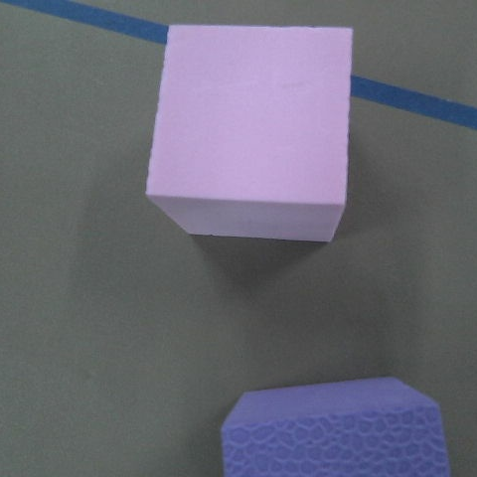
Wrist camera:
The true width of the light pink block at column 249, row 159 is sixty-one millimetres.
